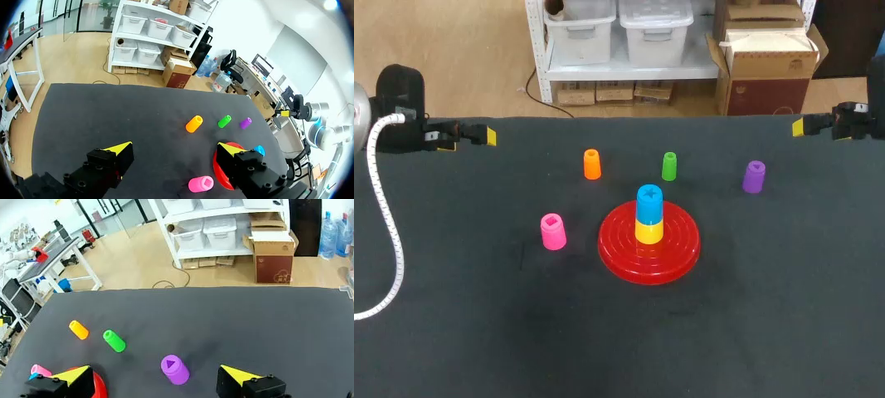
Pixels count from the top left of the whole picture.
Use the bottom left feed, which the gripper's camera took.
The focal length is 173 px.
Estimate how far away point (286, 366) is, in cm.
21.7
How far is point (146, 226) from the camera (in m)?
3.449
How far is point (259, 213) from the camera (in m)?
1.171
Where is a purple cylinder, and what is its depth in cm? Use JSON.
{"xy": [172, 368], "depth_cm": 24.3}
